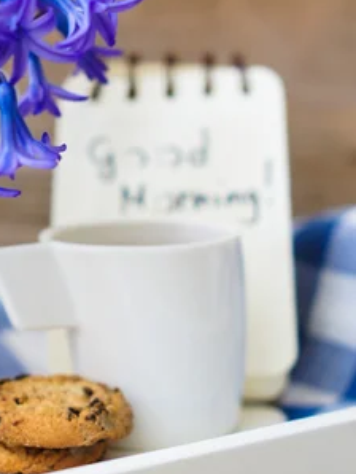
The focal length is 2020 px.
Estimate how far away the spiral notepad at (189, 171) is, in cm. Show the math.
Edge pixels: (244, 63), (246, 398)
Physical span ≈ 15.6 cm
Apparent span = √((246 - 244)² + (398 - 63)²) = 335 px
Depth = focal length · physical span / apparent span = 2020 · 15.6 / 335 = 94.1 cm
